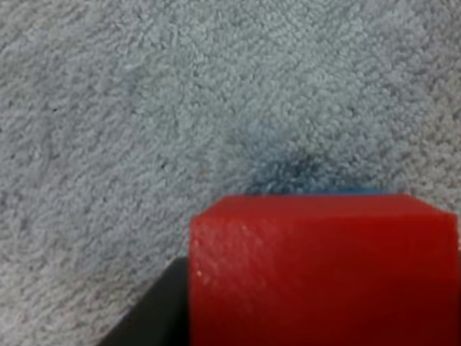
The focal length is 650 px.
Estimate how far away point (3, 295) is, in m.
0.178
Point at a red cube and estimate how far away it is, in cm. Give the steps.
Pixel: (312, 279)
Opposite edges: (190, 279), (459, 279)
Span in pixels = 459 − 190 = 269 px
True span ≈ 3.9 cm
Depth = focal length × true span ÷ span in pixels = 650 × 3.9 ÷ 269 = 9.4 cm
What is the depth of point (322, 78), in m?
0.189
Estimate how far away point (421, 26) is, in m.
0.193
